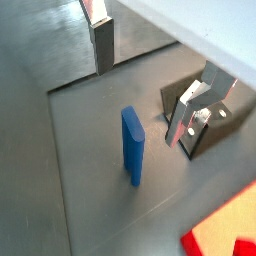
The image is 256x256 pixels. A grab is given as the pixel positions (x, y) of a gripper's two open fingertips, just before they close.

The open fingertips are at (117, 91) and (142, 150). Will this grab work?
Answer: No

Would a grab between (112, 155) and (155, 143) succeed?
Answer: Yes

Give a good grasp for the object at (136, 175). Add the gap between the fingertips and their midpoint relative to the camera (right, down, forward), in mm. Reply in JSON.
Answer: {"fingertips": [[113, 152], [150, 133]], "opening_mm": 52, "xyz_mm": [10, 13, 201]}

